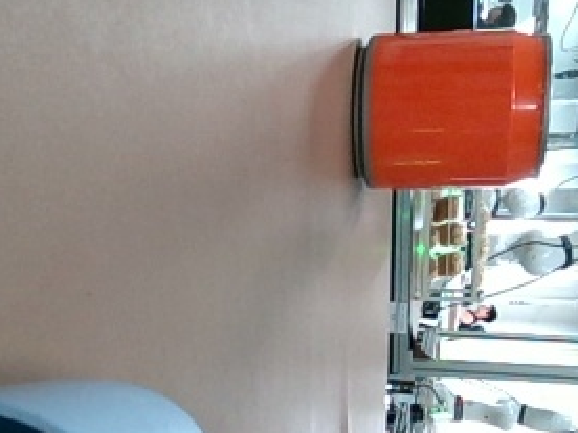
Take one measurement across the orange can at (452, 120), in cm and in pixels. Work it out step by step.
Physical size ≈ 17.0 cm
Edge pixels: (452, 32), (452, 185)
Size in the image = 185 − 32 = 153 px
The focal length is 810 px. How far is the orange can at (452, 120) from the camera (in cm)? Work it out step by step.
Depth = focal length × physical size ÷ size in the image = 810 × 17.0 ÷ 153 = 90.0 cm
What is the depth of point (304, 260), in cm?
67.5
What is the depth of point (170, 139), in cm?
35.8
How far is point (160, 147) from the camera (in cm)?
34.7
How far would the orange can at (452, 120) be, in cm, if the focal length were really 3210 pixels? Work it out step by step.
Depth = focal length × physical size ÷ size in the image = 3210 × 17.0 ÷ 153 = 356.7 cm
